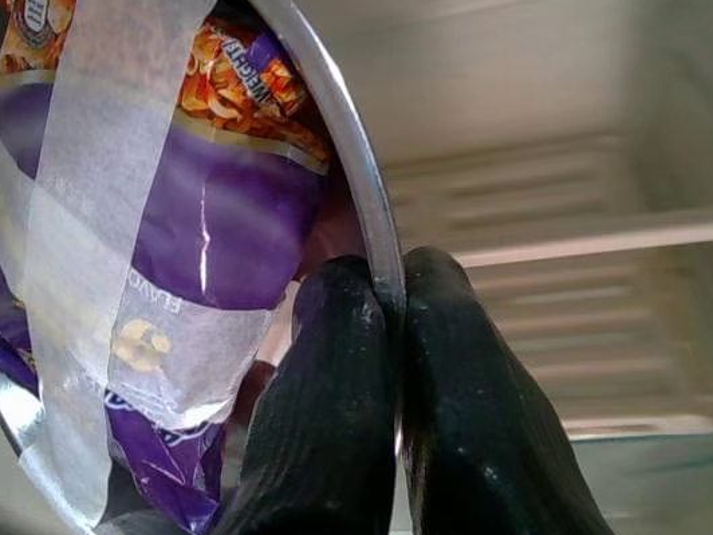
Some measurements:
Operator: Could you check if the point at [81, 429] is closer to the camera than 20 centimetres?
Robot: Yes.
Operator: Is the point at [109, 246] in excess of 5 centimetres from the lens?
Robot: Yes.
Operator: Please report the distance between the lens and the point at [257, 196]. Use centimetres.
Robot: Looks like 10 centimetres.
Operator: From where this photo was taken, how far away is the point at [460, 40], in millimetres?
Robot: Around 397 millimetres.
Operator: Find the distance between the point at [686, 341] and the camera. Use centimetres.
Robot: 36 centimetres or so.
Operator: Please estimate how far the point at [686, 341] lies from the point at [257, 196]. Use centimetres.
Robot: About 35 centimetres.
